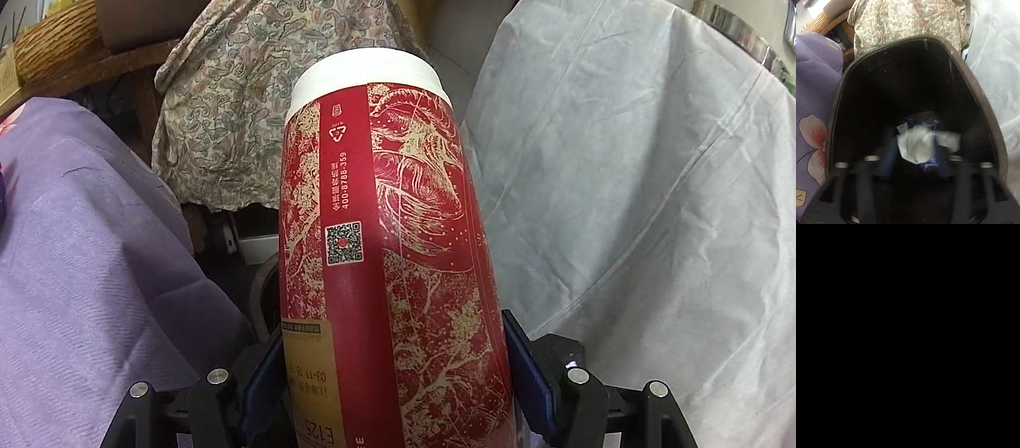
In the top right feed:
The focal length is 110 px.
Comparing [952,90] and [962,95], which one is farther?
[952,90]

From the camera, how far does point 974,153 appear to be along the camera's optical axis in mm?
108

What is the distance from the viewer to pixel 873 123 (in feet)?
0.82

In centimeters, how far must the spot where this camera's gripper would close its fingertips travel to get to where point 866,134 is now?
12.8

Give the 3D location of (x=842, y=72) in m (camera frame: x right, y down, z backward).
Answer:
(-0.191, -0.112, -0.246)

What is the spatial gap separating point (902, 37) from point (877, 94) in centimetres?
34.9

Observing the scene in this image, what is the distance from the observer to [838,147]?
0.404 ft

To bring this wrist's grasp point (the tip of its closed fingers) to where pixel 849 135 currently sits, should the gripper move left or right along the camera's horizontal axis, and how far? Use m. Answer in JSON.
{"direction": "left", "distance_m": 0.108}

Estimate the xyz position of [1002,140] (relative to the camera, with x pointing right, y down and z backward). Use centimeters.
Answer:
(8.5, 2.6, -6.5)

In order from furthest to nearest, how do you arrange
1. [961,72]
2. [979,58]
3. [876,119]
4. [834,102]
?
[876,119] → [979,58] → [834,102] → [961,72]

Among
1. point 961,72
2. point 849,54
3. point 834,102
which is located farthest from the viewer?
point 849,54

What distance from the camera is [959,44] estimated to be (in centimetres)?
41.4

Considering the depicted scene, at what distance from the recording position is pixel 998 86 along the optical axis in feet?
0.49

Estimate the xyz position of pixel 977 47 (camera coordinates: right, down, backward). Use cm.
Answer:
(16.8, -15.8, -18.1)

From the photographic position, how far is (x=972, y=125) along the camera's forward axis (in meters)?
0.11

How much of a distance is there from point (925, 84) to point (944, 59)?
123 mm

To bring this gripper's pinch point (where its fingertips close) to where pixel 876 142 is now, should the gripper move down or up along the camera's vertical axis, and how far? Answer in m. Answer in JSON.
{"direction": "down", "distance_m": 0.038}

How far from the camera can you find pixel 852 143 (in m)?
0.16

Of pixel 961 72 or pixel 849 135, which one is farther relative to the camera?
pixel 849 135

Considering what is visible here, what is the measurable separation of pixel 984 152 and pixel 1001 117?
0.479 ft

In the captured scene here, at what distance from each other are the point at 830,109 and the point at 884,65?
155 mm

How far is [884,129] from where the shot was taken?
30.0 centimetres

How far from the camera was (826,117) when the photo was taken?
0.549ft

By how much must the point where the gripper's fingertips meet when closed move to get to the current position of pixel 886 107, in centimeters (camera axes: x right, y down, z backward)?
(-7.6, -4.8, -20.6)

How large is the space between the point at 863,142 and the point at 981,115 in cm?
20.3

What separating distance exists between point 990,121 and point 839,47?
0.39 m

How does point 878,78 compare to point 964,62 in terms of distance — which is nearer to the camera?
point 964,62
